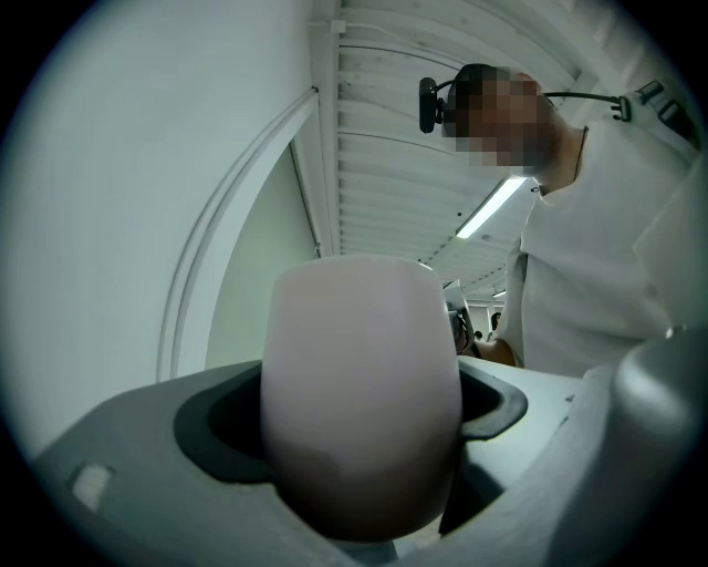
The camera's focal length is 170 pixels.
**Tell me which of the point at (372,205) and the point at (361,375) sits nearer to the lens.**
point at (361,375)

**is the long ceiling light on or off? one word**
On

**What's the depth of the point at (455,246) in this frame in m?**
2.51

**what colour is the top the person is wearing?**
The person's top is white.

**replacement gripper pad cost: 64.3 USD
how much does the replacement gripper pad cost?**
The replacement gripper pad costs 64.3 USD.

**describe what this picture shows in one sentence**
A fisheye view looking up past a smooth, rounded pale object between grey gripper parts, with a person wearing a head-mounted device standing at the right under a white ceiling.

